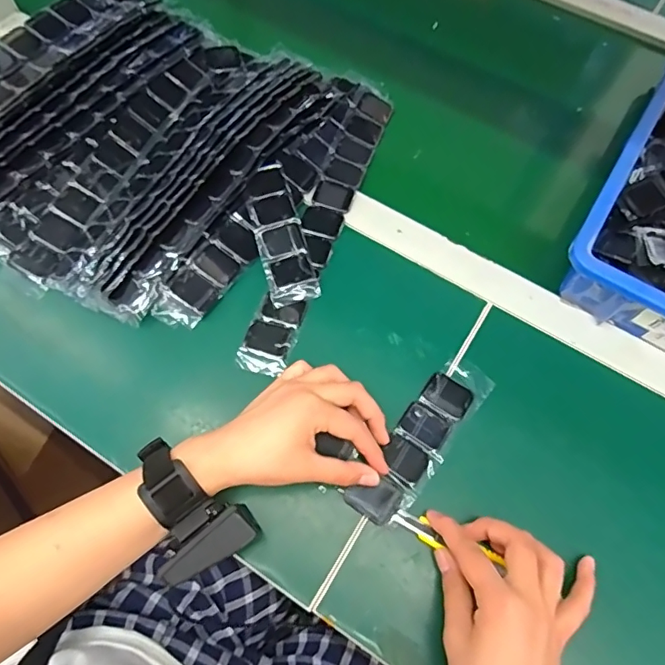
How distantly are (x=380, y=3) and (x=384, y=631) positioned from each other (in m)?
1.076

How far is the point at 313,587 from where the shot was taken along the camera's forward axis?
1.251 feet

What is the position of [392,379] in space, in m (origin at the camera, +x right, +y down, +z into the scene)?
(0.052, 0.040, 0.446)

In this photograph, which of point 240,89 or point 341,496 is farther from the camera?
point 240,89

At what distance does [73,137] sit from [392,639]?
52.9cm

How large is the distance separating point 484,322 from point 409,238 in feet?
0.362

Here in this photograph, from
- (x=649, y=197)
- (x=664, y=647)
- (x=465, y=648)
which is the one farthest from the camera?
(x=649, y=197)

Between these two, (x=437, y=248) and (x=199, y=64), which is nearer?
(x=437, y=248)

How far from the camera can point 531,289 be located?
0.485 metres

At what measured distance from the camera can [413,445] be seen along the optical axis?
421 mm

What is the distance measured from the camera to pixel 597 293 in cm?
44.8

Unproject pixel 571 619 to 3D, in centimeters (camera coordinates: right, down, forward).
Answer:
(16.3, 19.6, 35.1)

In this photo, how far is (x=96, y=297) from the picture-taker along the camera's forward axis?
452 millimetres

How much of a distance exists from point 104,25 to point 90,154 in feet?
0.553

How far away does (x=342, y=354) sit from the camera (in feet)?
1.487

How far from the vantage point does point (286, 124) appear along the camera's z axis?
518mm

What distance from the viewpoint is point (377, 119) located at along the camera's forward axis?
1.865 feet

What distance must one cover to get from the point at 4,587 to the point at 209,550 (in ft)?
0.409

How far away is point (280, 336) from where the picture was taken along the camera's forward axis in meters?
0.460

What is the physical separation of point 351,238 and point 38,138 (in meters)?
0.317

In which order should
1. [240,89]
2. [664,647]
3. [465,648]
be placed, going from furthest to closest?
[240,89], [664,647], [465,648]

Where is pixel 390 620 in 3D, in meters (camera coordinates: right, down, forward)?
(0.042, 0.210, 0.376)

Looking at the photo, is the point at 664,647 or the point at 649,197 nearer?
the point at 664,647
